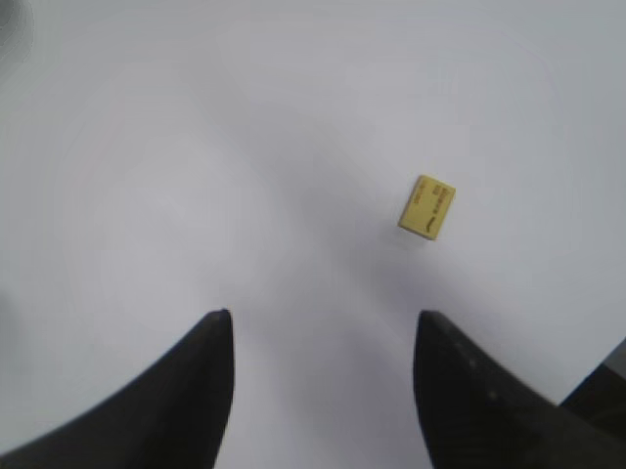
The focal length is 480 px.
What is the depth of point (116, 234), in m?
0.278
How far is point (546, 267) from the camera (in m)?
0.281
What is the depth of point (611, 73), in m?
0.297
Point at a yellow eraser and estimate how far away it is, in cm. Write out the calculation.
Location: (431, 197)
Edge pixels: (416, 232), (438, 181)
Size in pixels = √((438 - 416)² + (232 - 181)²) = 56 px
Actual size ≈ 3.2 cm
Distance from the camera = focal length · actual size / size in pixels = 480 · 3.2 / 56 = 27.4 cm
